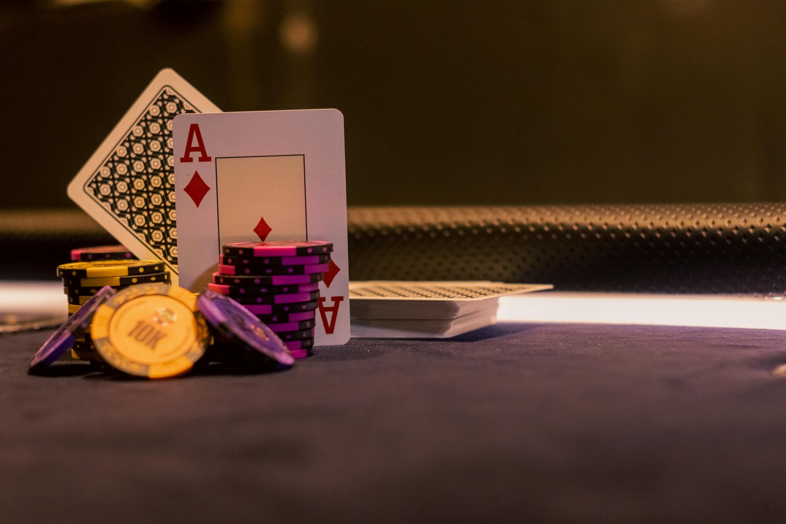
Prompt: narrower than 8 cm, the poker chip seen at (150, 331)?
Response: Yes.

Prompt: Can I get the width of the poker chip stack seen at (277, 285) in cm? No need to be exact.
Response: About 4 cm.

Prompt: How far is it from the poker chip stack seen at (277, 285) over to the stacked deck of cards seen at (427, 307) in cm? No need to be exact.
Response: About 6 cm.

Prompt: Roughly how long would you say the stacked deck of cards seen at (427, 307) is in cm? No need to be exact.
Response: About 8 cm.

